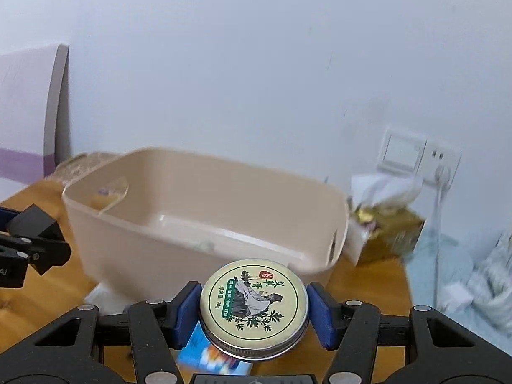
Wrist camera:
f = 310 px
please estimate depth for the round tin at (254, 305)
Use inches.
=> 5.0 inches
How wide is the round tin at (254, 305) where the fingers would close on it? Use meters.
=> 0.045 meters
